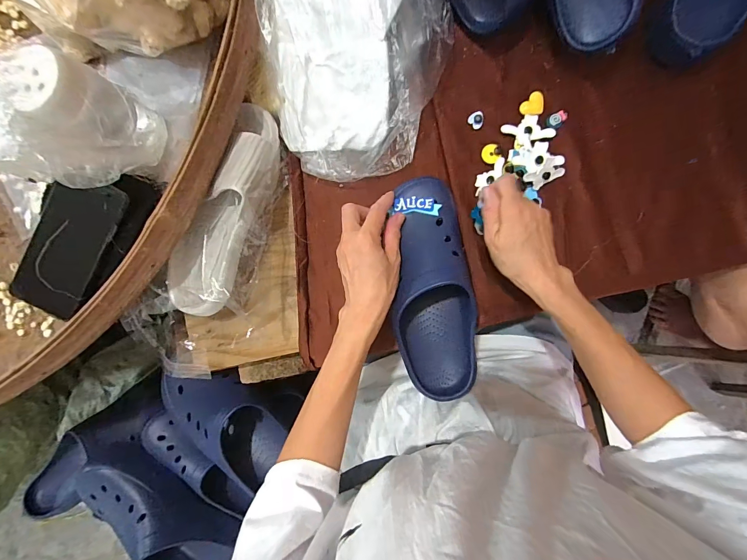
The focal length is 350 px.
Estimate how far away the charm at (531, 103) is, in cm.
44.5
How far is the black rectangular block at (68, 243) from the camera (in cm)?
39.9
